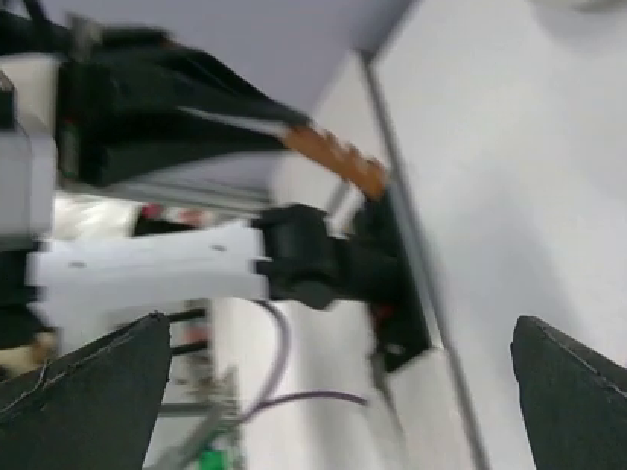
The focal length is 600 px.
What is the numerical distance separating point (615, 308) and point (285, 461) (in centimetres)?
55.4

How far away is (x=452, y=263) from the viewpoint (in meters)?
0.540

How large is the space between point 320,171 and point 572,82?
1.333ft

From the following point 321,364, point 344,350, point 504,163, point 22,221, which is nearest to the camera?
point 22,221

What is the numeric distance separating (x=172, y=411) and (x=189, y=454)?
3.582ft

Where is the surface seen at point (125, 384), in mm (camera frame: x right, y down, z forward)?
(-39, 31, 125)

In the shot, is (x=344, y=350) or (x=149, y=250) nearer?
(x=149, y=250)

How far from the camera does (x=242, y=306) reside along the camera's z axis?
101.5 centimetres

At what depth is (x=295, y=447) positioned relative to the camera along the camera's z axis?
2.574ft

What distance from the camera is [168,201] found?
888 millimetres

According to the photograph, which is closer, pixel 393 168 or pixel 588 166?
pixel 588 166

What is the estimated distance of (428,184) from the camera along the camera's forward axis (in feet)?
1.936

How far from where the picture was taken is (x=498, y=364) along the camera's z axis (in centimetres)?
47.2

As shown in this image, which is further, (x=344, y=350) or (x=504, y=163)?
(x=344, y=350)

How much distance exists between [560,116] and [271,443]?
0.613 metres

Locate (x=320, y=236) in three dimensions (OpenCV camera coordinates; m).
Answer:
(0.007, 0.002, 0.546)

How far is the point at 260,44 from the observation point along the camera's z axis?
0.728m

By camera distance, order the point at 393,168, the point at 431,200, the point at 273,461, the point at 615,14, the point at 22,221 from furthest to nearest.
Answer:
the point at 273,461 → the point at 393,168 → the point at 431,200 → the point at 615,14 → the point at 22,221

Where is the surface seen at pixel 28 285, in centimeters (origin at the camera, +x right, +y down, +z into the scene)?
(-23.4, 4.2, 50.8)

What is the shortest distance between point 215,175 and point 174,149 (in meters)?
0.595

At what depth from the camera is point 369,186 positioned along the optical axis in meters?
0.366

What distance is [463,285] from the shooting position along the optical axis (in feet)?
1.714

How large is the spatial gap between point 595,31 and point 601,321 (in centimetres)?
21.1
